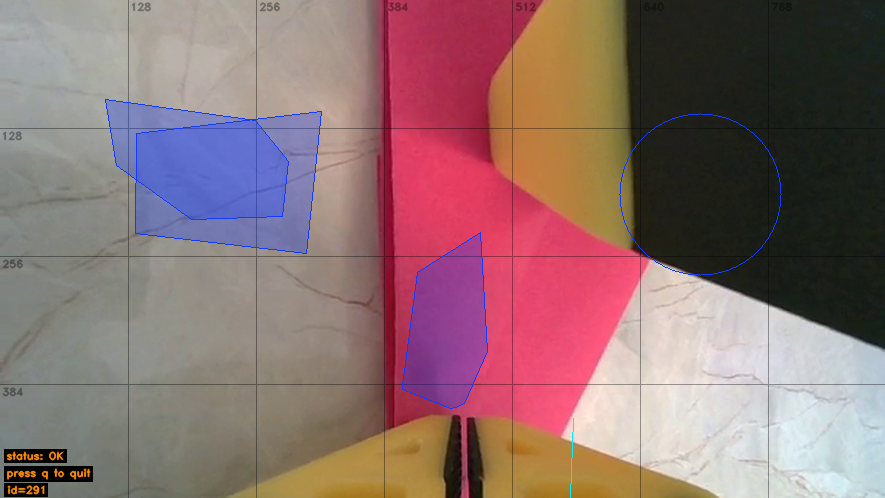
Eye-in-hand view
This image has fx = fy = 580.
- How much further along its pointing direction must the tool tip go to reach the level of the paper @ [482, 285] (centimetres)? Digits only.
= 2.2
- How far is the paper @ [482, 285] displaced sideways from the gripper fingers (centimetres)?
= 0.4 to the right
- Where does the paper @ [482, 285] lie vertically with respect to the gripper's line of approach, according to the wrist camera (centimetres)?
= 1.7 up
